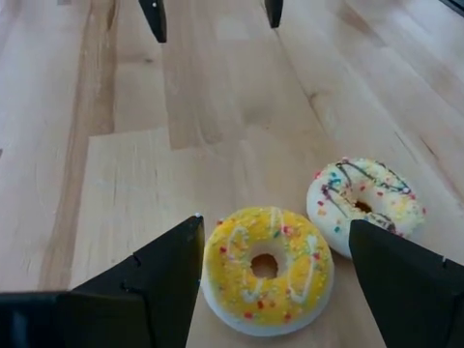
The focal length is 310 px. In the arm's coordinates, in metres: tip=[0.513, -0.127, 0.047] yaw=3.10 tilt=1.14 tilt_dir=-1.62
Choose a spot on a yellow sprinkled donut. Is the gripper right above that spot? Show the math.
Yellow sprinkled donut: pixel (266, 269)
Spot straight below the gripper: (280, 243)
Error right in the picture ≈ -0.005 m
Error up in the picture ≈ -0.006 m
Picture right, in the arm's axes = (cos(yaw), sin(yaw)) = (cos(3.10), sin(3.10)) = (-0.999, 0.042)
Picture up, in the arm's axes = (-sin(yaw), cos(yaw)) = (-0.042, -0.999)
Move = error right × picture right + error up × picture up = -0.005 × (-0.999, 0.042) + (-0.006) × (-0.042, -0.999) = (0.005, 0.006) m
Goal = tip + move = (0.513, -0.127) + (0.005, 0.006) = (0.518, -0.121) m
Length of the move = √(0.005² + 0.006²) = 0.008 m
Lined up (within 0.02 m)? 0.008 < 0.02, so yes
